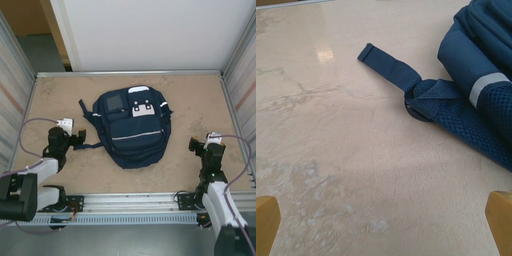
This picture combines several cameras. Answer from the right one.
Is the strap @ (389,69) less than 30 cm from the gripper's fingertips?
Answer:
Yes.
